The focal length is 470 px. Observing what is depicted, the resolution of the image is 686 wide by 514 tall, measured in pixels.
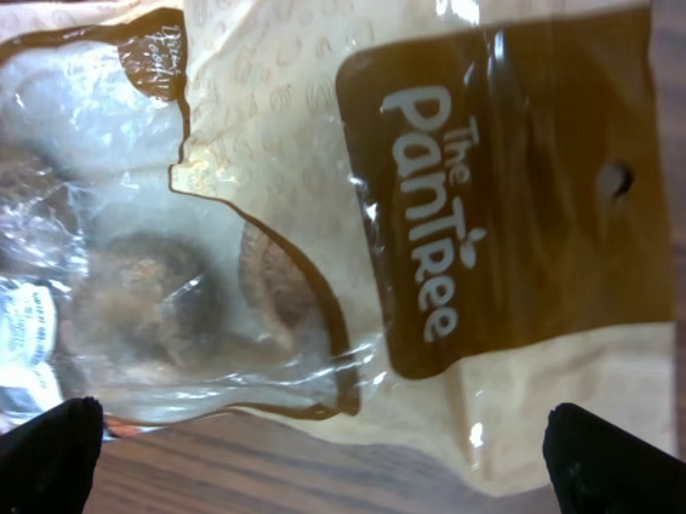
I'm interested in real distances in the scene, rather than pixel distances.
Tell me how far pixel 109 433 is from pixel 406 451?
0.096 m

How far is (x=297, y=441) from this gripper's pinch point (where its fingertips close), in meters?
0.063

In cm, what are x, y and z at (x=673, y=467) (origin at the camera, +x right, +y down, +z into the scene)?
(4.7, 3.0, 6.7)

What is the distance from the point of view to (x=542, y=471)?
12.0 centimetres

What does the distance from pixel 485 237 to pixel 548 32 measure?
4.2 centimetres

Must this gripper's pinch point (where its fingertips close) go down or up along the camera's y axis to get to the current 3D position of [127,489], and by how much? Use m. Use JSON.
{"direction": "down", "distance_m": 0.060}

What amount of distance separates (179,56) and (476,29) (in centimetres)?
7.0

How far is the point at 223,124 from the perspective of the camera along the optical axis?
4.09 inches

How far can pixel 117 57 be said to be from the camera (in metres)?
0.117

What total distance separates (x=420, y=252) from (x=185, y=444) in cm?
12.5

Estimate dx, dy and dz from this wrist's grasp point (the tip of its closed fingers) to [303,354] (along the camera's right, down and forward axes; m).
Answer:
(-0.006, -0.012, 0.013)

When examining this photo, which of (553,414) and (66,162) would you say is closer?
(553,414)

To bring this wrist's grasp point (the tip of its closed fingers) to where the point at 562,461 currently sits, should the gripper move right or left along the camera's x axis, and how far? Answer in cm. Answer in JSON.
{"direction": "right", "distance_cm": 4.6}

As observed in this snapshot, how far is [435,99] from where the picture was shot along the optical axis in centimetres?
8.9

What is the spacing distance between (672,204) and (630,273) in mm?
17

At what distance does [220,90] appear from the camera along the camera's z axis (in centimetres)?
10.4

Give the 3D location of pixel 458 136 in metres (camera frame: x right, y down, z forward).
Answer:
(0.022, -0.023, 0.091)

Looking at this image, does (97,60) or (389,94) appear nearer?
(389,94)

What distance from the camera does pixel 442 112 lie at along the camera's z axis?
89 mm

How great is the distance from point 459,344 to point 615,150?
5.3cm

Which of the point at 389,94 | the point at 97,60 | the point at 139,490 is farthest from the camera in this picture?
the point at 139,490

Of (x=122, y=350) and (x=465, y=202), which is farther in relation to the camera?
(x=122, y=350)

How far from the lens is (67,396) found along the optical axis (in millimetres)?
136

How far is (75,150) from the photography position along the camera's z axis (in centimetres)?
12.5

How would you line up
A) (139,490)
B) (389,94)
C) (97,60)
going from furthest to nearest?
1. (139,490)
2. (97,60)
3. (389,94)

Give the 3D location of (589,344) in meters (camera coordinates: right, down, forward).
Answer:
(0.058, 0.021, 0.110)

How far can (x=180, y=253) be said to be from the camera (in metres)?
0.119
